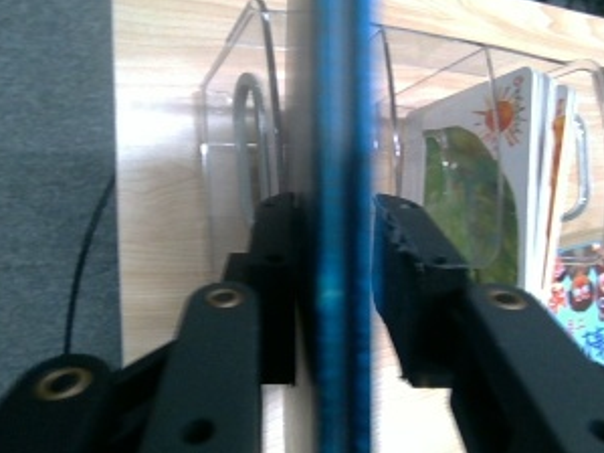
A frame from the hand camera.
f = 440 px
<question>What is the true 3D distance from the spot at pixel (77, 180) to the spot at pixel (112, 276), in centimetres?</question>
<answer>roughly 20.2 cm</answer>
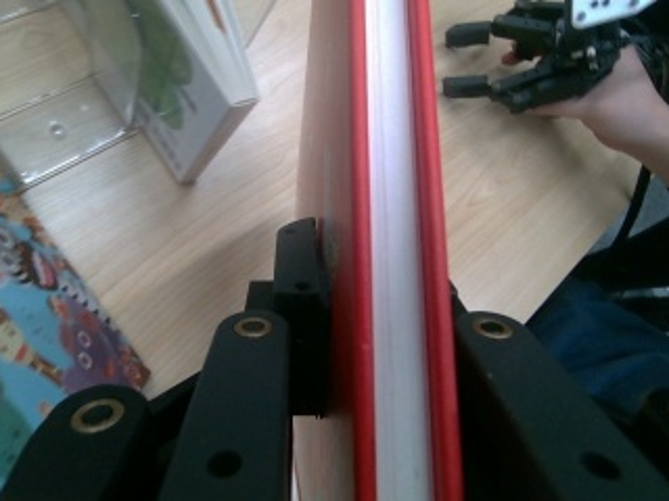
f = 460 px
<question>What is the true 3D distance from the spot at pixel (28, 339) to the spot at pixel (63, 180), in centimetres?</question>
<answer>roughly 13.0 cm</answer>
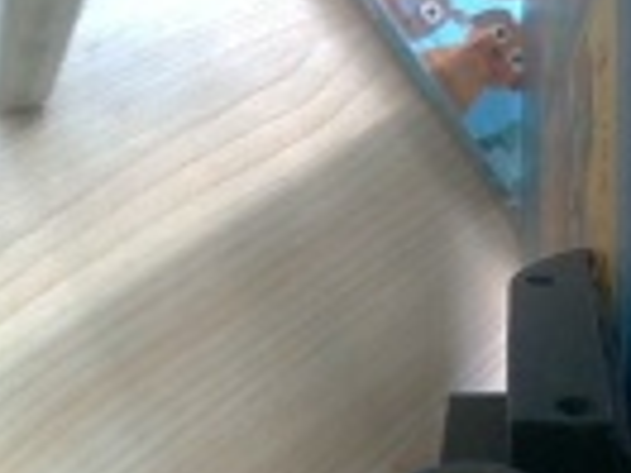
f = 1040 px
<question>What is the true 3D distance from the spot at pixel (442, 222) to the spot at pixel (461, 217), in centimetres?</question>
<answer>roughly 0.8 cm</answer>
